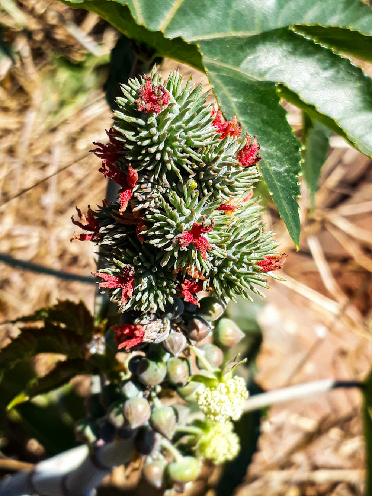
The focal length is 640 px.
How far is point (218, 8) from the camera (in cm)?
18.0
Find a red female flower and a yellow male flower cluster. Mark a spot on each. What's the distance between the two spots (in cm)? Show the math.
Red female flower: at (197, 237), depth ≈ 15.0 cm
Yellow male flower cluster: at (224, 400), depth ≈ 17.7 cm
Difference in the image plane ≈ 4.5 cm
Depth difference = 17.7 - 15.0 = 2.7 cm
Distance = √(difference in the image plane² + depth difference²) = √(4.5² + 2.7²) = 5.2 cm
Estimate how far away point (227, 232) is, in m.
0.16
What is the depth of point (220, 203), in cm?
15.5
